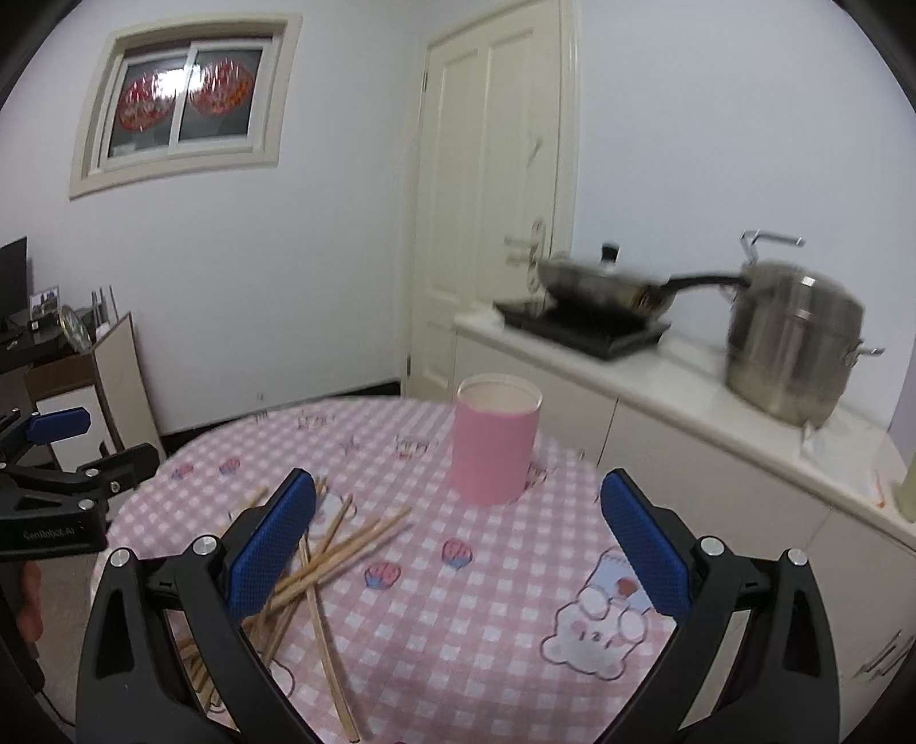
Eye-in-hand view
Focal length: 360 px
Suppose the pan at (601, 284) gets flicked horizontally so it crosses the whole picture before leaving. Does it go right or left? -> Left
For someone behind the camera facing the same way, is the pan at (601, 284) on their left-hand side? -> No
